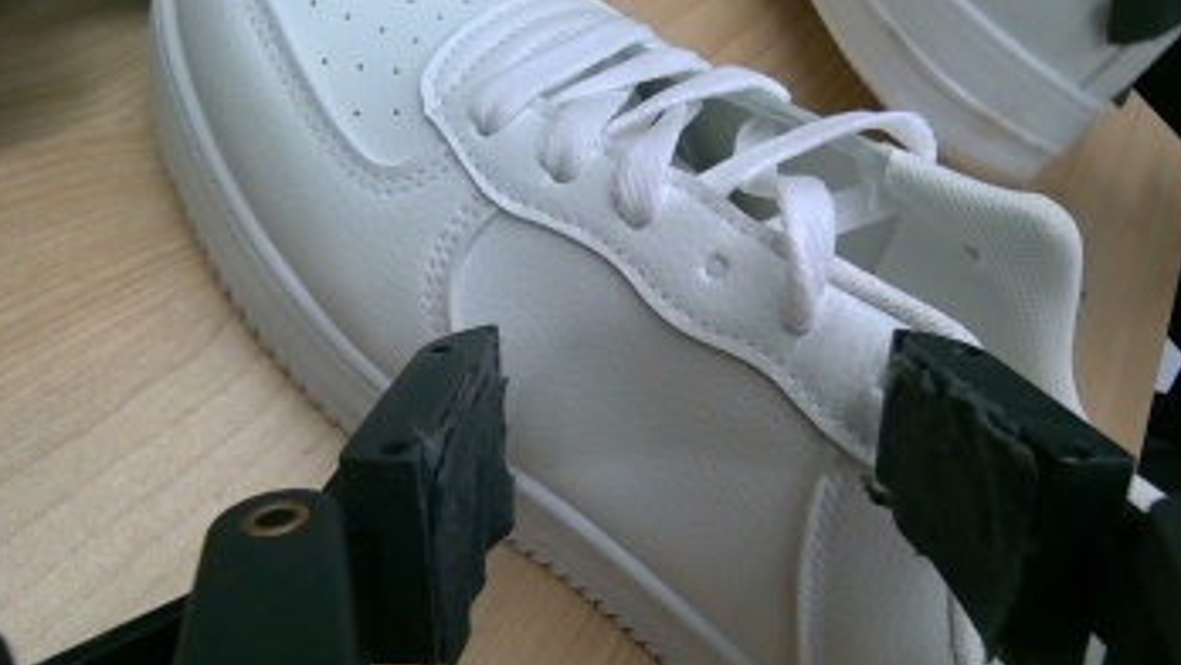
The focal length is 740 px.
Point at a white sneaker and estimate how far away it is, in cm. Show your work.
Pixel: (439, 134)
Edges: (520, 515), (826, 121)
Size in pixels = √((826 − 520)² + (515 − 121)²) = 499 px
Real size ≈ 9.4 cm
Distance from the camera = focal length × real size / size in pixels = 740 × 9.4 / 499 = 13.9 cm
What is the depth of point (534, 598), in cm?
17.0
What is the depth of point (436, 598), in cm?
7.4
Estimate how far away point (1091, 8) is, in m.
0.214
